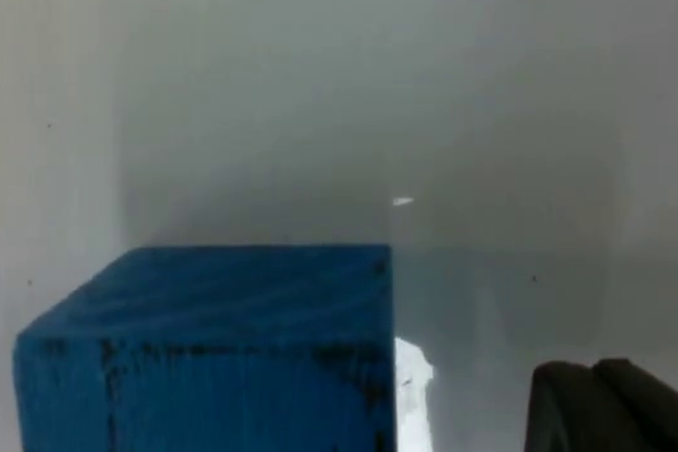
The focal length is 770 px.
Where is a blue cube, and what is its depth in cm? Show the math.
Location: (199, 369)
Edge pixels: (14, 368), (392, 368)
Size in pixels = 392 - 14 = 378 px
Real size ≈ 5.1 cm
Depth = focal length * real size / size in pixels = 770 * 5.1 / 378 = 10.4 cm
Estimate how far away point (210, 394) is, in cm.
10.2
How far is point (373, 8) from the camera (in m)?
0.141
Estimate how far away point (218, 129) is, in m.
0.149
